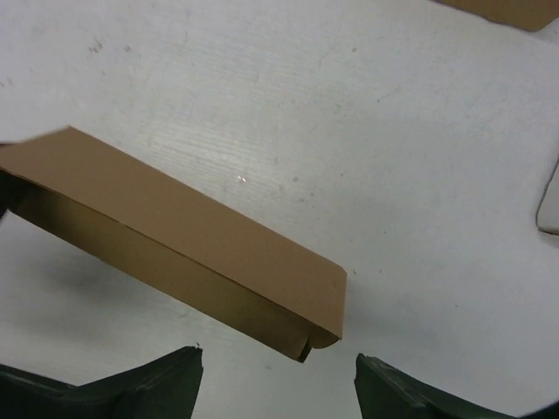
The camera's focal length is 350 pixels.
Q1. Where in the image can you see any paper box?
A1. x=192, y=227

